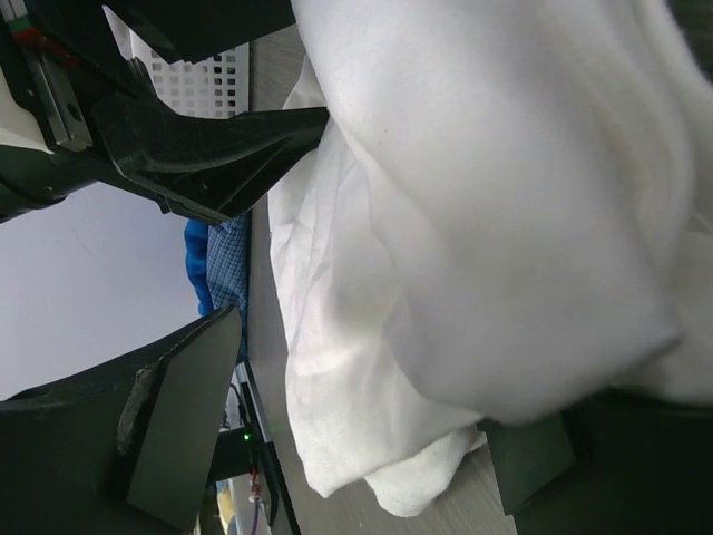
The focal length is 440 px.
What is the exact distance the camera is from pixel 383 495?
0.161 metres

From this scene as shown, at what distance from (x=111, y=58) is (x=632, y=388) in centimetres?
19.4

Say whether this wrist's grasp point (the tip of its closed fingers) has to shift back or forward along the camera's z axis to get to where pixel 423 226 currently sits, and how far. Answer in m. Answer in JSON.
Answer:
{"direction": "back", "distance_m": 0.059}

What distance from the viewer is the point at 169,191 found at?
0.157m

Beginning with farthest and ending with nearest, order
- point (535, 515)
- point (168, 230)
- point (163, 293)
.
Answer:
1. point (163, 293)
2. point (168, 230)
3. point (535, 515)

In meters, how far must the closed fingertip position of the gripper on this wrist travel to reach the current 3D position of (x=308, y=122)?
0.092

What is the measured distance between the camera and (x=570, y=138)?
71 mm

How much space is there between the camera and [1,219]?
0.180 meters

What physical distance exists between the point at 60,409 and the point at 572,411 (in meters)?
0.083

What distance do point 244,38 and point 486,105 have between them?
0.604ft

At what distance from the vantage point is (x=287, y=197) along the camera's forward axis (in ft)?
0.705

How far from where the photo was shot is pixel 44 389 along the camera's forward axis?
0.078 meters

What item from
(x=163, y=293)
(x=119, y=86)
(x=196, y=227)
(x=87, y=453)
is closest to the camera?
(x=87, y=453)

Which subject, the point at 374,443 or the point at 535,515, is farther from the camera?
the point at 374,443

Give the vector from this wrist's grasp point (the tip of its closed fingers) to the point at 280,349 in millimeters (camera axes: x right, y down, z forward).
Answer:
(-75, 64, 286)

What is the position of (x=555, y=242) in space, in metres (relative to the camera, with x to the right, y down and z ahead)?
(0.033, -0.004, 0.073)

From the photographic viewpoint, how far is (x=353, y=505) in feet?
0.921

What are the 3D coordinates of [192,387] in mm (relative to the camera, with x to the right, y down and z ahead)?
(-41, 30, 108)

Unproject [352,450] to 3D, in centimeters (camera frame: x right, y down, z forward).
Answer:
(-0.2, 6.0, 14.1)

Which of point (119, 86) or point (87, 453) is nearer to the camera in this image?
point (87, 453)

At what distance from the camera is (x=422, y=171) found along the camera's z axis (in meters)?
0.089

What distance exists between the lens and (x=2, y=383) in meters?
0.742

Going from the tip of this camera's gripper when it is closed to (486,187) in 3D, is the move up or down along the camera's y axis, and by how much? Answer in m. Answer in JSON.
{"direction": "up", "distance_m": 0.032}

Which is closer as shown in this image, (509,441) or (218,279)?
(509,441)

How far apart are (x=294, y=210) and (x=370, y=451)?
11.8 cm

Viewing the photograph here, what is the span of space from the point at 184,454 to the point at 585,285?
0.314 ft

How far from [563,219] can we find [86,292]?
81.3 cm
